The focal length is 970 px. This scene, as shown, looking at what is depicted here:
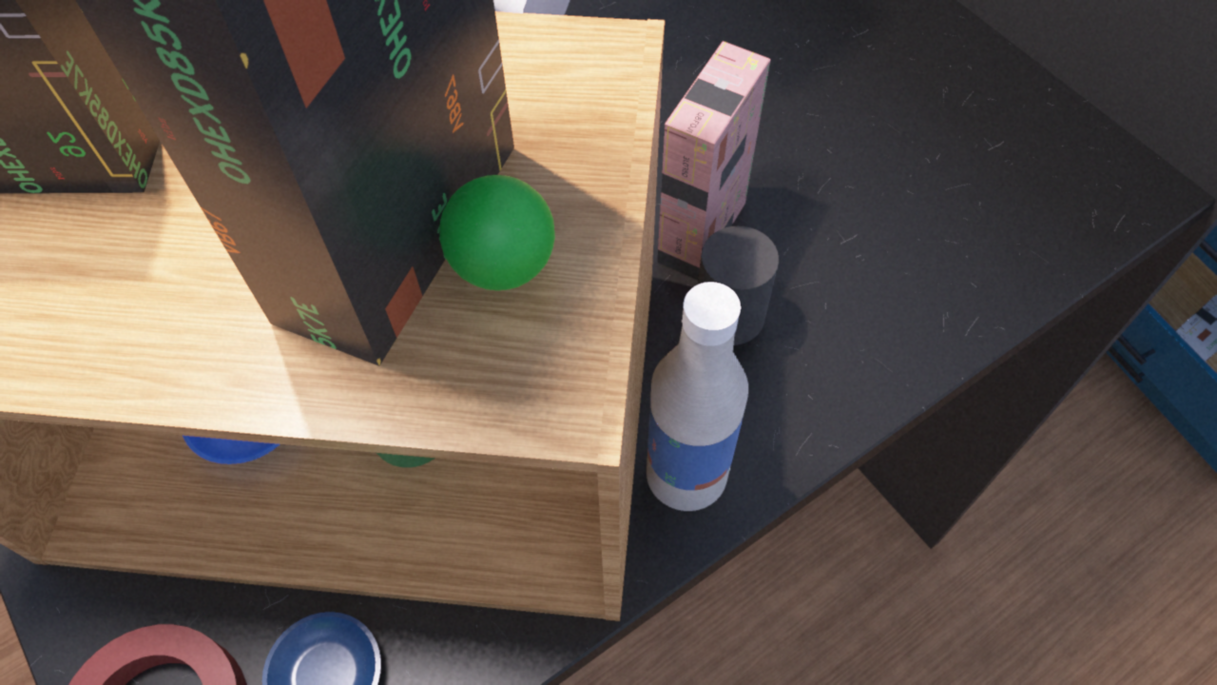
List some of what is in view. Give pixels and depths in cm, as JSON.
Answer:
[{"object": "cylinder", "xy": [743, 273], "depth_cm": 71.1}, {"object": "ball", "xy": [496, 232], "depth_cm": 43.7}]

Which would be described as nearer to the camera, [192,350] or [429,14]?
[429,14]

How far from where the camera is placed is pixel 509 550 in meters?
0.68

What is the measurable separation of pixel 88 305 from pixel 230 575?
0.27 m

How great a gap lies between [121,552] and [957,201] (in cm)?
72.0

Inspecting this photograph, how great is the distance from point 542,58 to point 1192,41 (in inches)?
22.23

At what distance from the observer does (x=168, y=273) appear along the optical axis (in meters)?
0.49

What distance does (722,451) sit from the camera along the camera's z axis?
2.050ft

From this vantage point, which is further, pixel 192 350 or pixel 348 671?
pixel 348 671

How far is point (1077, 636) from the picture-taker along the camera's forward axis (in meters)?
1.56

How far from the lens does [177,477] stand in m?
0.71

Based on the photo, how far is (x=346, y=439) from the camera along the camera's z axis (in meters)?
0.44

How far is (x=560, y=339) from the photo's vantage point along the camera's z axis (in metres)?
0.47

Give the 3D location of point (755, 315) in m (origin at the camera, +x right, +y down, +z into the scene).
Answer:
(0.112, -0.021, 0.743)

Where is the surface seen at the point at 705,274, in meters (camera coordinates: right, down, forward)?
(0.071, -0.050, 0.718)

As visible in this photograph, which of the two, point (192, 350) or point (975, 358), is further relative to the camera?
point (975, 358)

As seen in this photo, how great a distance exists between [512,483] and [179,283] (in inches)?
11.67

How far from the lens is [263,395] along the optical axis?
453 mm
